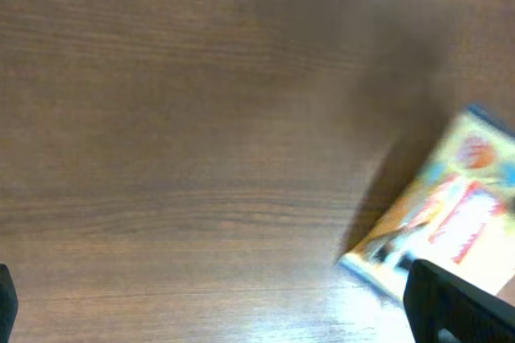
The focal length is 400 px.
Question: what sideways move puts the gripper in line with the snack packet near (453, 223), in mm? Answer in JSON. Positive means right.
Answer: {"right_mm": 254}

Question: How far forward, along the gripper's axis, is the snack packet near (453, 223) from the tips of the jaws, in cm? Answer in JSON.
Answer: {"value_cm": 27}

